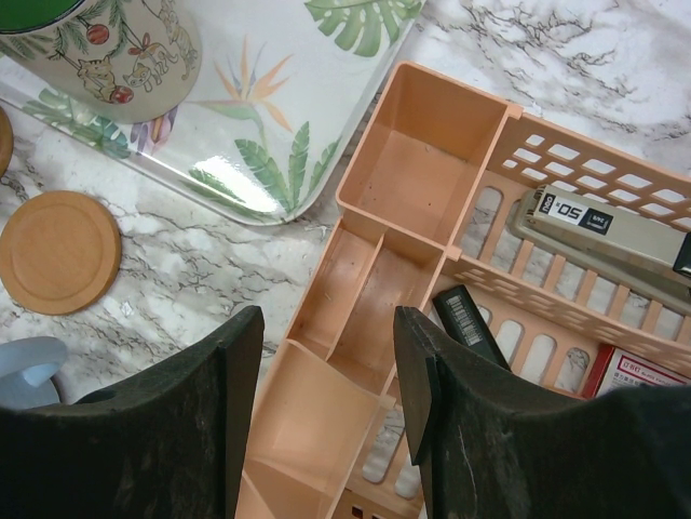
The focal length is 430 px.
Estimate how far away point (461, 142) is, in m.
0.277
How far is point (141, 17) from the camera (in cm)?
23.7
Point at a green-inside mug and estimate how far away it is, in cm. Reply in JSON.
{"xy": [125, 56], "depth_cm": 24.5}
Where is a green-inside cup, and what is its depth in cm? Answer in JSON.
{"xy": [27, 18], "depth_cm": 20.1}
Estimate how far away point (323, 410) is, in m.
0.266
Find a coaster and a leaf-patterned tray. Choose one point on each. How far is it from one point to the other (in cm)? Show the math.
Coaster: pixel (61, 238), depth ≈ 30.3 cm
Leaf-patterned tray: pixel (292, 75), depth ≈ 30.9 cm
Gap across the image ≈ 20.5 cm
Depth gap = 30.9 - 30.3 = 0.6 cm
Straight-line distance = √(gap across the image² + depth gap²) = √(20.5² + 0.6²) = 20.5 cm
